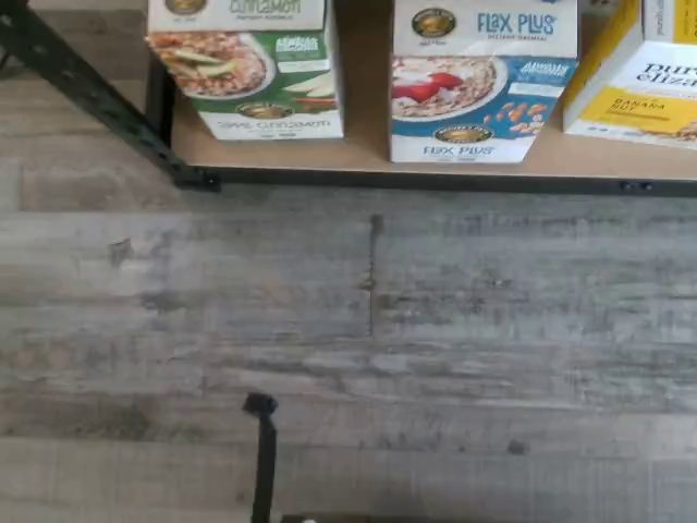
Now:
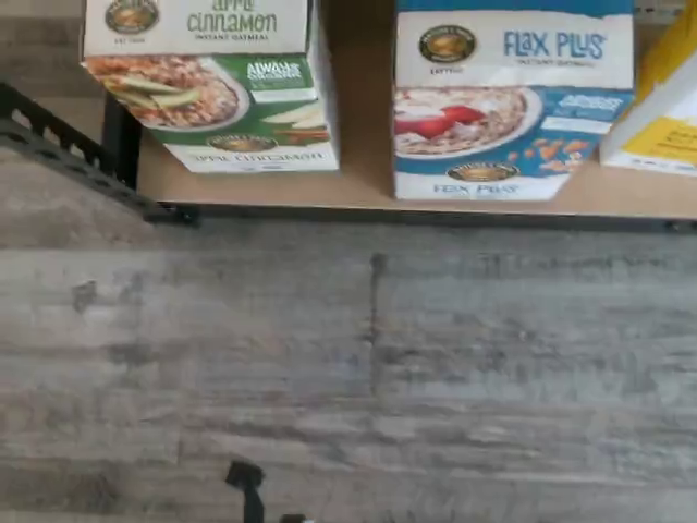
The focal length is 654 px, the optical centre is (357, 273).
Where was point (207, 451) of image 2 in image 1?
[227, 384]
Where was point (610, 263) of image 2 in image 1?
[574, 221]
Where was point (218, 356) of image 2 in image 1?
[236, 303]
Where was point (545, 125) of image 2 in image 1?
[511, 90]
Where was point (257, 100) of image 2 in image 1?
[281, 71]
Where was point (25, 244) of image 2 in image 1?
[67, 207]
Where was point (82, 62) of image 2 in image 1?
[146, 37]
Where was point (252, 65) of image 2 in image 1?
[280, 40]
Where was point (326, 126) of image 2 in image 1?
[335, 95]
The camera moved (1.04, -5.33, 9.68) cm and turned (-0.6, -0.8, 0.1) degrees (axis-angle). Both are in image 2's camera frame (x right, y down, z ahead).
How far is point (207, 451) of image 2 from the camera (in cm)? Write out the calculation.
Same point in image 1: (227, 384)
Lens distortion: small
With the camera's turn undone = (227, 384) rotated by (0.6, 0.8, -0.1) degrees = (237, 377)
Shift in y = 377 − 451 = -74 px
Pixels from centre = 377 − 273 = 104 px
Depth = (focal length × move down − pixels from centre × move ahead) / shift = (654 × (-5.33) − 104 × 9.68) / (-74) = (-3485.82 − 1006.72) / (-74) = -4492.54 / (-74) = 60.7 cm
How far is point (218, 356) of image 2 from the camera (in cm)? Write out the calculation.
Same point in image 1: (236, 303)
Lens distortion: small
With the camera's turn undone = (236, 303) rotated by (0.6, 0.8, -0.1) degrees = (246, 296)
Shift in y = 296 − 356 = -60 px
Pixels from centre = 296 − 273 = 23 px
Depth = (focal length × move down − pixels from centre × move ahead) / shift = (654 × (-5.33) − 23 × 9.68) / (-60) = (-3485.82 − 222.64) / (-60) = -3708.46 / (-60) = 61.8 cm
